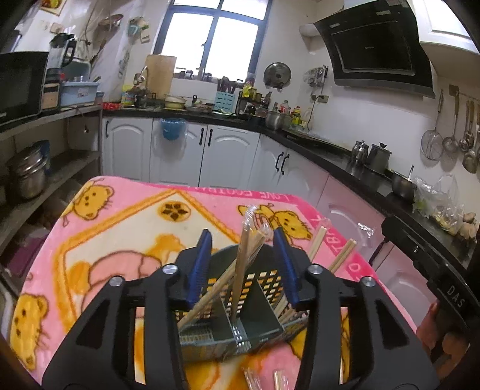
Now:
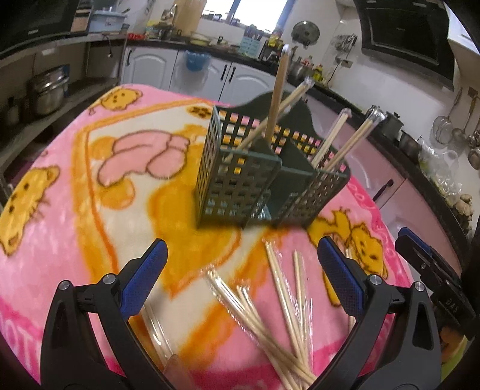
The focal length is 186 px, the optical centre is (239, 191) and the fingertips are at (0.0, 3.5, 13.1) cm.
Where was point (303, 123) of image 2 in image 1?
[270, 260]
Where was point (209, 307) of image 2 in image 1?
out of view
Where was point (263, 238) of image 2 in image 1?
[242, 367]
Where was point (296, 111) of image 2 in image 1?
[261, 253]
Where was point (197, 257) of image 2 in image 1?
out of view
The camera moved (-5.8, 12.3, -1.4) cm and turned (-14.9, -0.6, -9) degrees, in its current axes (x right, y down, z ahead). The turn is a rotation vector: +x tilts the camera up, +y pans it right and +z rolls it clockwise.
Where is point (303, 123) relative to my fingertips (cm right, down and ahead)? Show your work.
In image 1: (270, 260)
Lens distortion: too large to triangulate
Estimated depth ~ 22.4 cm
Right of the camera ~ 8.5 cm
Down from the camera ~ -9.0 cm
From the fingertips = (right, down, depth) - fingertips = (8.5, -9.0, 22.4) - (0.0, 3.5, 13.1) = (8.5, -12.5, 9.3) cm
Is that point where the fingertips would close? no
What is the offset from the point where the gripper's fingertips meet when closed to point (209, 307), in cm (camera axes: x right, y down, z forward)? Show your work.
In image 1: out of view, so can't triangulate
Estimated depth ~ 14.8 cm
Right of the camera ~ -2.8 cm
Down from the camera ~ 11.0 cm
From the fingertips = (right, down, depth) - fingertips = (-2.8, 11.0, 14.8) - (0.0, 3.5, 13.1) = (-2.8, 7.5, 1.7) cm
Is that point where the fingertips would close? no
